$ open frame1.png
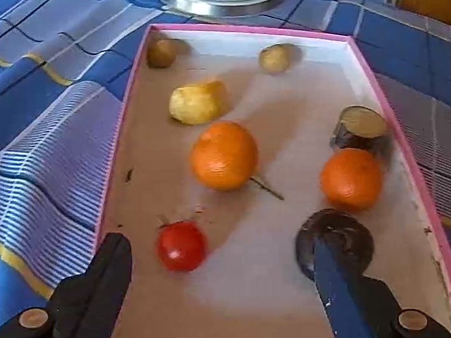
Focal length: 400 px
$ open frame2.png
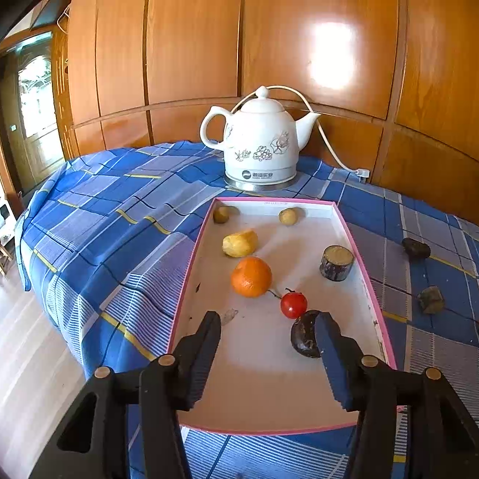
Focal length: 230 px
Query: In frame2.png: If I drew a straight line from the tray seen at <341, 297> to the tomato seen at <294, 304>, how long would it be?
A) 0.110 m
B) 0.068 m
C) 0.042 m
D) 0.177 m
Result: B) 0.068 m
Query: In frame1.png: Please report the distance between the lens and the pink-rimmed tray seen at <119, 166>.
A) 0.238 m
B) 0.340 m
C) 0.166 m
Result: A) 0.238 m
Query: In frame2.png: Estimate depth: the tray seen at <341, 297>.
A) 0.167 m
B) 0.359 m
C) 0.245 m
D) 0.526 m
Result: C) 0.245 m
